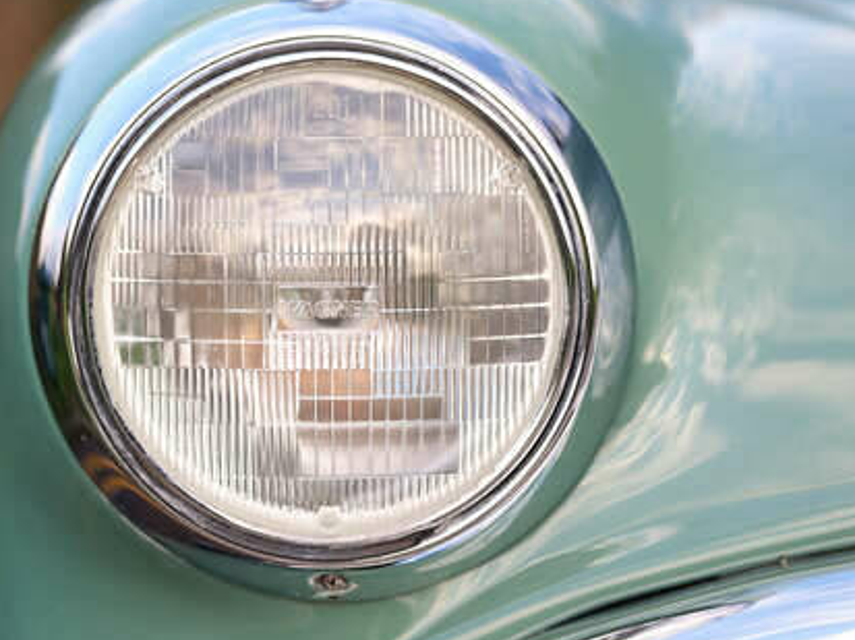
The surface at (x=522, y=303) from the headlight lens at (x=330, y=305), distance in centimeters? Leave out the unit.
6.6
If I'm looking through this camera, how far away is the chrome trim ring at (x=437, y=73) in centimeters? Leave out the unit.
80.9
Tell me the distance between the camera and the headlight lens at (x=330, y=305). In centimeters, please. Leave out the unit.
80.7
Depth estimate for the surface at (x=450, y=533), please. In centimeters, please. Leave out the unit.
80.9
